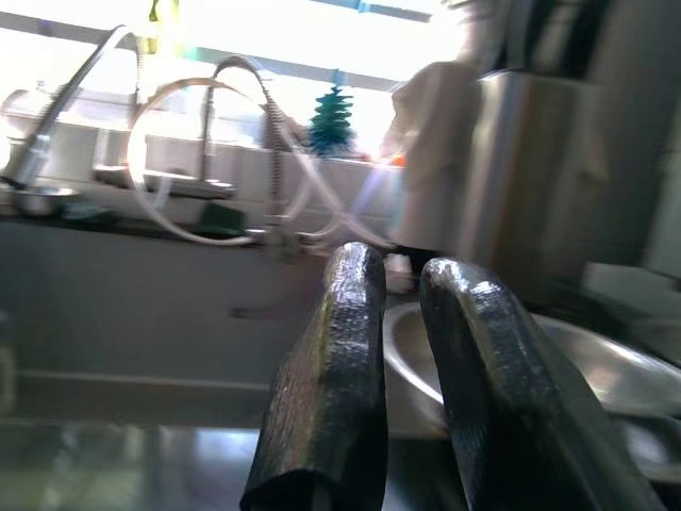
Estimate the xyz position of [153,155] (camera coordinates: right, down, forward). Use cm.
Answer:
(-25.9, -12.8, 59.4)

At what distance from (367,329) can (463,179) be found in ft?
1.442

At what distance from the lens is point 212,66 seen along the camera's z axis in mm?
583

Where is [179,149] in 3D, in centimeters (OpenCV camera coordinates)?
(-22.4, -13.7, 59.6)

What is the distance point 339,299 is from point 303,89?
0.627 m

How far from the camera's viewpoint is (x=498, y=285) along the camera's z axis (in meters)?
0.077

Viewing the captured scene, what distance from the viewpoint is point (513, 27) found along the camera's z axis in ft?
1.460

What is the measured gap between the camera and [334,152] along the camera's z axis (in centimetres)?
50.0

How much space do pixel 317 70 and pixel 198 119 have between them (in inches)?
7.51

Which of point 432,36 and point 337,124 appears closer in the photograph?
point 337,124

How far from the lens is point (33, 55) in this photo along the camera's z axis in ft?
1.918

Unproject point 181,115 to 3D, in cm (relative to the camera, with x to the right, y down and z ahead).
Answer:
(-21.8, -18.2, 58.8)

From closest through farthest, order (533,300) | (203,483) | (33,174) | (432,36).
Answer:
(203,483)
(33,174)
(533,300)
(432,36)

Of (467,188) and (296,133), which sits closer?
(467,188)

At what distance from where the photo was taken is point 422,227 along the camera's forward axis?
0.542 metres

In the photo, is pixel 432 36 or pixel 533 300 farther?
pixel 432 36

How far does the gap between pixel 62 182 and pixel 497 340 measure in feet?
2.204

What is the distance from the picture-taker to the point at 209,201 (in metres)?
0.612

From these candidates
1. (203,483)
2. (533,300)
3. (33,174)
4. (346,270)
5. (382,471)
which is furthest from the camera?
(533,300)

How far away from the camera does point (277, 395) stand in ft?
0.199

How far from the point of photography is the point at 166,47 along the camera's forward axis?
59.5 centimetres

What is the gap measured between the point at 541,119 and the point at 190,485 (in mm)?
418

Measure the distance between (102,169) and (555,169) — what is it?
548 mm
